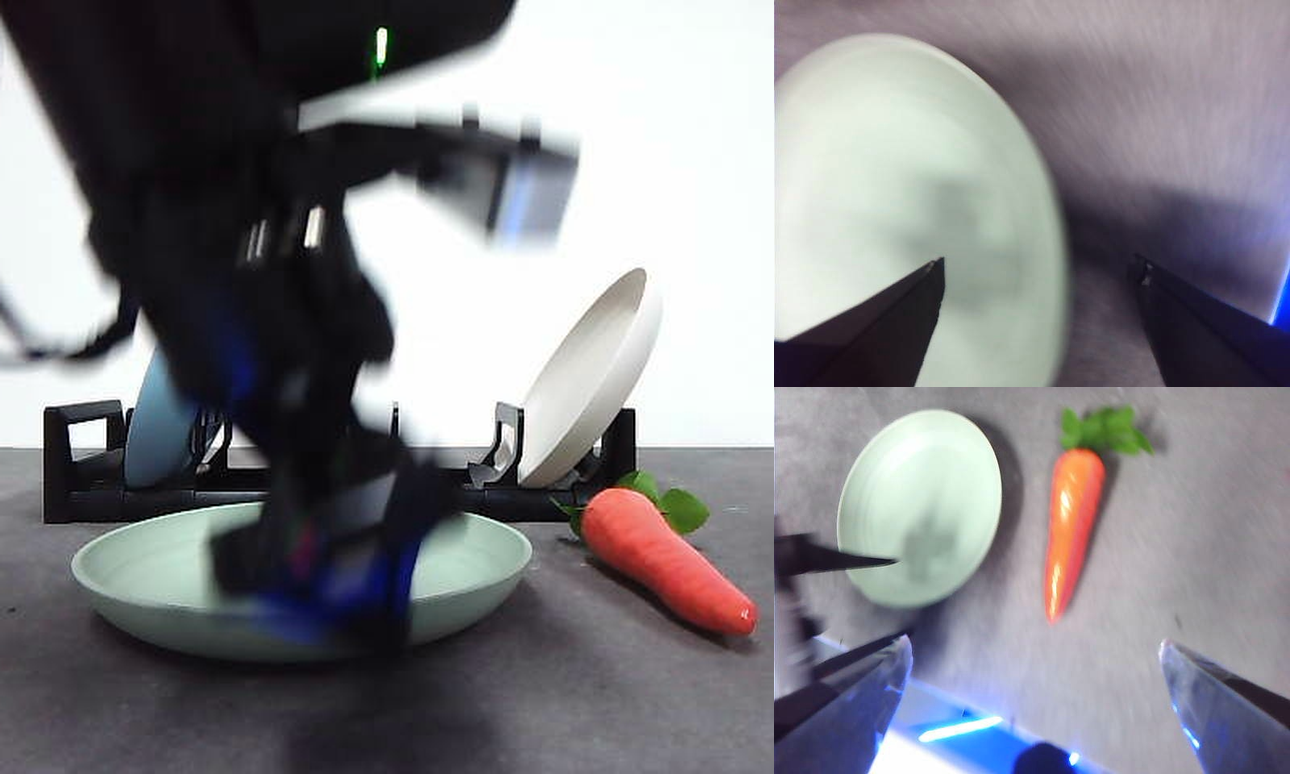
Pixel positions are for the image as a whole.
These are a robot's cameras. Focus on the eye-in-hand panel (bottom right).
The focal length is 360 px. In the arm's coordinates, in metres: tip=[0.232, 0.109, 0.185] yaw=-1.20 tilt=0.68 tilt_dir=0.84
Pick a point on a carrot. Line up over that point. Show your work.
Carrot: at (1069, 524)
Going straight down, the gripper lands at: (1112, 658)
Offset right in the picture ≈ -0.024 m
Offset up in the picture ≈ 0.105 m
Picture right, in the arm's axes = (cos(yaw), sin(yaw)) = (cos(-1.20), sin(-1.20)) = (0.362, -0.932)
Picture up, in the arm's axes = (-sin(yaw), cos(yaw)) = (0.932, 0.362)
Move = offset right · picture right + offset up · picture up = -0.024 · (0.362, -0.932) + 0.105 · (0.932, 0.362) = (0.089, 0.060) m
Target = tip + move = (0.232, 0.109) + (0.089, 0.060) = (0.321, 0.169) m
Length of the move = √(0.089² + 0.060²) = 0.107 m
Lined up before the move (within 0.02 m)? 0.107 ≥ 0.02, so no
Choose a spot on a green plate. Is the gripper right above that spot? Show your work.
Green plate: at (919, 500)
Going straight down, the gripper lands at: (1112, 658)
Offset right in the picture ≈ -0.198 m
Offset up in the picture ≈ 0.165 m
Picture right, in the arm's axes = (cos(yaw), sin(yaw)) = (cos(-1.20), sin(-1.20)) = (0.362, -0.932)
Picture up, in the arm's axes = (-sin(yaw), cos(yaw)) = (0.932, 0.362)
Move = offset right · picture right + offset up · picture up = -0.198 · (0.362, -0.932) + 0.165 · (0.932, 0.362) = (0.082, 0.244) m
Target = tip + move = (0.232, 0.109) + (0.082, 0.244) = (0.314, 0.353) m
Length of the move = √(0.082² + 0.244²) = 0.257 m
Lined up (within 0.02 m)? 0.257 ≥ 0.02, so no
